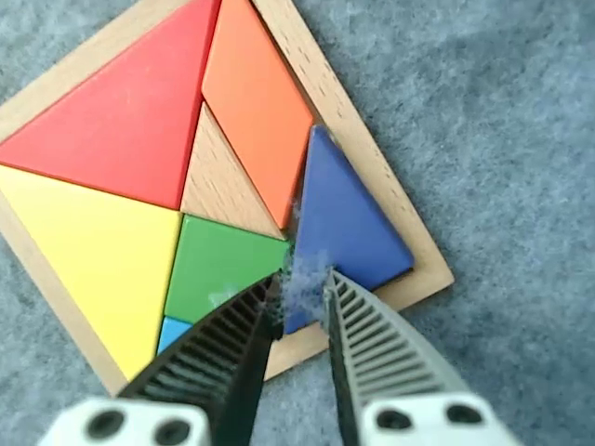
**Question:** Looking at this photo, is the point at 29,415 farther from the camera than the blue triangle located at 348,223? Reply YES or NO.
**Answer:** YES.

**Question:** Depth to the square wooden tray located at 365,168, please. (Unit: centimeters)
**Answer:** Around 12.9 centimeters.

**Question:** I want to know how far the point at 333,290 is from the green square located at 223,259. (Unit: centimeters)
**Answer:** Around 3.8 centimeters.

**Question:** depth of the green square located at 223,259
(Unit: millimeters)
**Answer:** Around 133 millimeters.

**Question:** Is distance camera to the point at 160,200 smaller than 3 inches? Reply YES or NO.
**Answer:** NO.

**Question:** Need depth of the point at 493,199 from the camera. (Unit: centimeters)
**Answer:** Around 13.1 centimeters.

